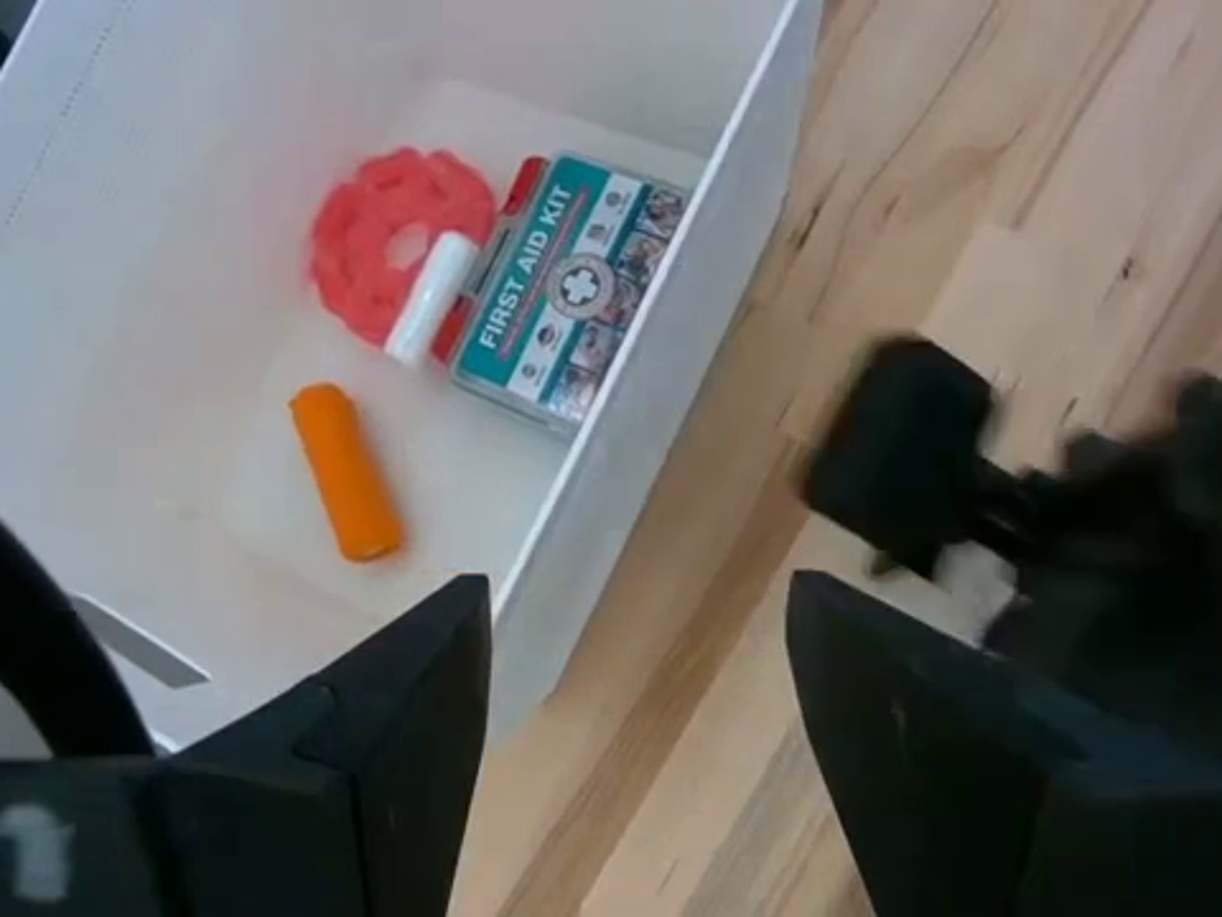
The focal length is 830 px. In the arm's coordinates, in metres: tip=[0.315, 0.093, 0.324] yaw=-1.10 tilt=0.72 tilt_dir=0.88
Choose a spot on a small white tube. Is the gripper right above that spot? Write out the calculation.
Small white tube: at (428, 291)
Going straight down, the gripper lands at: (813, 693)
Offset right in the picture ~ -0.182 m
Offset up in the picture ~ 0.214 m
Picture right, in the arm's axes = (cos(yaw), sin(yaw)) = (cos(-1.10), sin(-1.10)) = (0.454, -0.891)
Picture up, in the arm's axes = (-sin(yaw), cos(yaw)) = (0.891, 0.454)
Move = offset right * picture right + offset up * picture up = -0.182 * (0.454, -0.891) + 0.214 * (0.891, 0.454) = (0.108, 0.259) m
New position = tip + move = (0.315, 0.093) + (0.108, 0.259) = (0.423, 0.352) m
Distance to move = sqrt(0.108**2 + 0.259**2) = 0.281 m
Lined up (within 0.02 m)? 0.281 >= 0.02, so no
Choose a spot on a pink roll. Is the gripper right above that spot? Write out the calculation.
Pink roll: at (383, 217)
Going straight down, the gripper lands at: (813, 693)
Offset right in the picture ~ -0.223 m
Offset up in the picture ~ 0.277 m
Picture right, in the arm's axes = (cos(yaw), sin(yaw)) = (cos(-1.10), sin(-1.10)) = (0.454, -0.891)
Picture up, in the arm's axes = (-sin(yaw), cos(yaw)) = (0.891, 0.454)
Move = offset right * picture right + offset up * picture up = -0.223 * (0.454, -0.891) + 0.277 * (0.891, 0.454) = (0.146, 0.324) m
New position = tip + move = (0.315, 0.093) + (0.146, 0.324) = (0.461, 0.417) m
Distance to move = sqrt(0.146**2 + 0.324**2) = 0.355 m
Lined up (within 0.02 m)? 0.355 >= 0.02, so no
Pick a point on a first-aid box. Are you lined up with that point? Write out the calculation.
First-aid box: at (566, 289)
Going straight down, the gripper lands at: (813, 693)
Offset right in the picture ~ -0.104 m
Offset up in the picture ~ 0.204 m
Picture right, in the arm's axes = (cos(yaw), sin(yaw)) = (cos(-1.10), sin(-1.10)) = (0.454, -0.891)
Picture up, in the arm's axes = (-sin(yaw), cos(yaw)) = (0.891, 0.454)
Move = offset right * picture right + offset up * picture up = -0.104 * (0.454, -0.891) + 0.204 * (0.891, 0.454) = (0.135, 0.185) m
New position = tip + move = (0.315, 0.093) + (0.135, 0.185) = (0.450, 0.278) m
Distance to move = sqrt(0.135**2 + 0.185**2) = 0.229 m
Lined up (within 0.02 m)? 0.229 >= 0.02, so no
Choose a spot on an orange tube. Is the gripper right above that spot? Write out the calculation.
Orange tube: at (342, 472)
Going straight down, the gripper lands at: (813, 693)
Offset right in the picture ~ -0.244 m
Offset up in the picture ~ 0.122 m
Picture right, in the arm's axes = (cos(yaw), sin(yaw)) = (cos(-1.10), sin(-1.10)) = (0.454, -0.891)
Picture up, in the arm's axes = (-sin(yaw), cos(yaw)) = (0.891, 0.454)
Move = offset right * picture right + offset up * picture up = -0.244 * (0.454, -0.891) + 0.122 * (0.891, 0.454) = (-0.002, 0.273) m
New position = tip + move = (0.315, 0.093) + (-0.002, 0.273) = (0.313, 0.366) m
Distance to move = sqrt((-0.002)**2 + 0.273**2) = 0.273 m
Lined up (within 0.02 m)? 0.273 >= 0.02, so no
